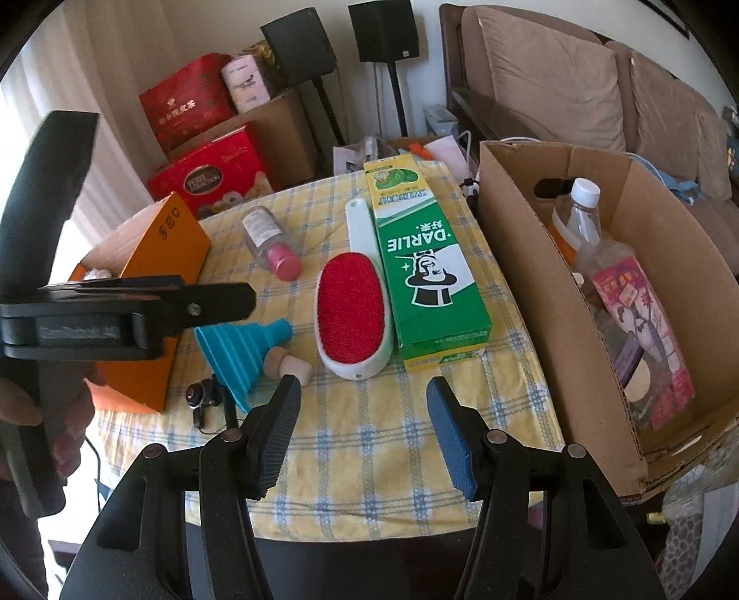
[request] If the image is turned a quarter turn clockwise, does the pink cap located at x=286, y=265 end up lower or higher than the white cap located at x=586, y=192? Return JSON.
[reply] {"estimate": "higher"}
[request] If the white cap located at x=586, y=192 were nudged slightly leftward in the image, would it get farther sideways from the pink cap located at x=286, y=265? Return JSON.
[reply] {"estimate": "no"}
